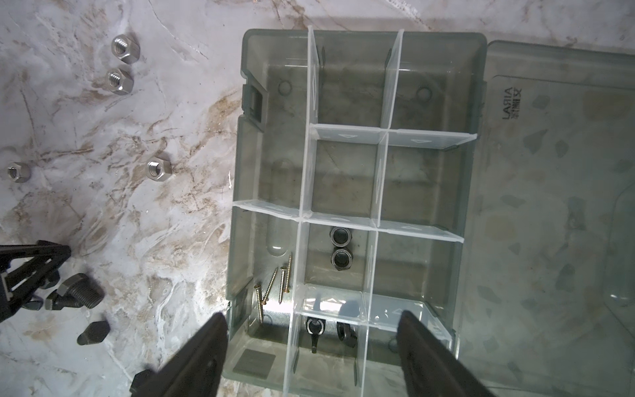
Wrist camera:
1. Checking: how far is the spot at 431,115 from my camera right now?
~221 millimetres
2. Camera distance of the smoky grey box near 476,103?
~181 millimetres
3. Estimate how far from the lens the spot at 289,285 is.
~248 millimetres
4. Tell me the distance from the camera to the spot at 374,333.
~238 millimetres
